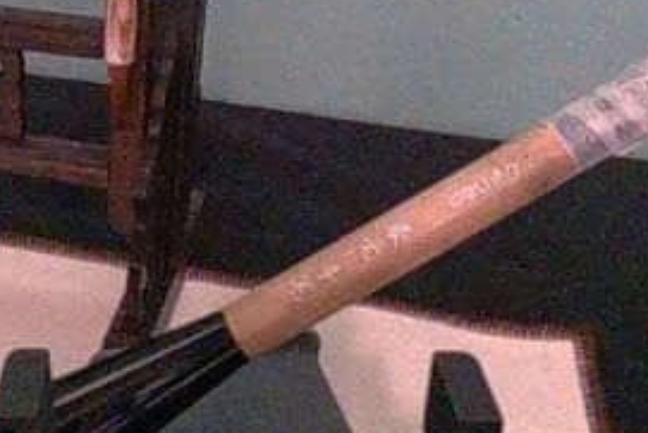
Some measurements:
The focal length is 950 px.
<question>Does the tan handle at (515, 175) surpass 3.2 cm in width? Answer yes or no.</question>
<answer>No.</answer>
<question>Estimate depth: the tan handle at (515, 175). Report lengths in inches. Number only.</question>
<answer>7.8</answer>
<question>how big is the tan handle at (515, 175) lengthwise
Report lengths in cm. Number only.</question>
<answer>8.1</answer>
